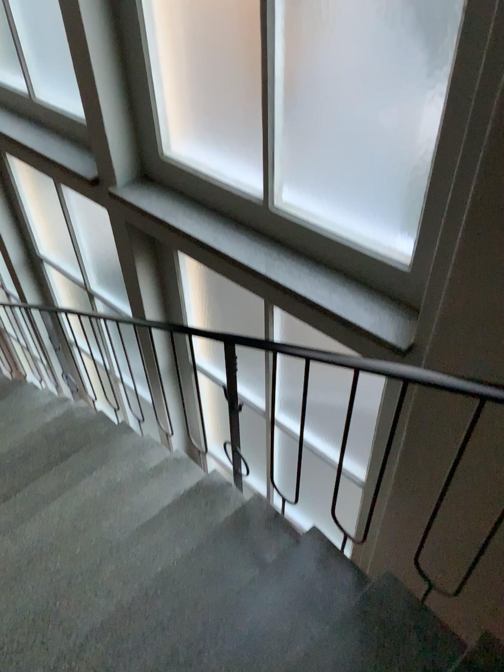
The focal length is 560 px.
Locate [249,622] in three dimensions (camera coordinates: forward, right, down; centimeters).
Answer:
(181, 0, 95)

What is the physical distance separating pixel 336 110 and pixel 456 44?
16.4 inches

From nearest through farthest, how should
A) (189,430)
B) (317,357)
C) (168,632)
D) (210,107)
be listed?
(317,357), (168,632), (210,107), (189,430)

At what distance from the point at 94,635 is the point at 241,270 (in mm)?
1429

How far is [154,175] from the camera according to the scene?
2492 millimetres

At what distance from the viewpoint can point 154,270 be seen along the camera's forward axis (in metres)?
2.83

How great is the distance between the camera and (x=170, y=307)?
297 cm

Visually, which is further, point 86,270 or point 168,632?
point 86,270

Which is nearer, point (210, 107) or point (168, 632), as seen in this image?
point (168, 632)

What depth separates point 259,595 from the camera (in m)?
1.89

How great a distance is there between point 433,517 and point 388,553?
0.39 meters

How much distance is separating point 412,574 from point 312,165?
161 cm

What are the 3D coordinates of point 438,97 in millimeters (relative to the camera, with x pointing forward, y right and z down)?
(1420, 478, -591)

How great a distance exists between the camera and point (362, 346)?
1.87 metres

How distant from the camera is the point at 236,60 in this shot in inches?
71.7

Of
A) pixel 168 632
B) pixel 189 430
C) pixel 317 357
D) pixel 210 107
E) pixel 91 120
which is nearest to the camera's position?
pixel 317 357

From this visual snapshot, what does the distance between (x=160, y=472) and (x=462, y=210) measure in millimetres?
2132

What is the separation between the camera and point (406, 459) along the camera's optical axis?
1.90 m

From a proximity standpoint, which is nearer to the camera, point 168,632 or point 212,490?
point 168,632

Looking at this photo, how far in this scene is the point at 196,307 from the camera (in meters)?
2.87

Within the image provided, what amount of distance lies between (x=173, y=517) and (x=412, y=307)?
1428 mm

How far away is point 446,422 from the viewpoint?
5.48 feet

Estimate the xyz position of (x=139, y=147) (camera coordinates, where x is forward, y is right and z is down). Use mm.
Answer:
(2457, -493, -802)
